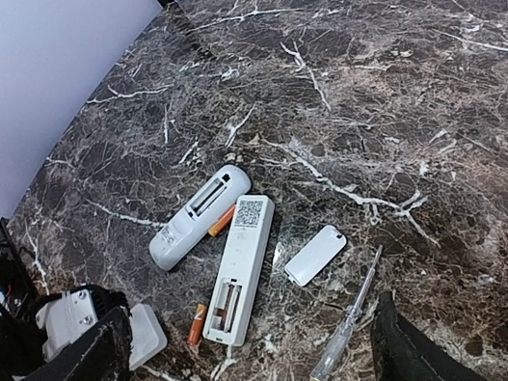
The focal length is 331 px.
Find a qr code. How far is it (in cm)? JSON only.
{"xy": [249, 213], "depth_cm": 32.3}
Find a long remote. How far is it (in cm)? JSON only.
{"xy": [237, 265], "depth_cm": 29.9}
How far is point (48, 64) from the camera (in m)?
0.65
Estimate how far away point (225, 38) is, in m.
0.56
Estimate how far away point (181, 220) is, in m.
0.36
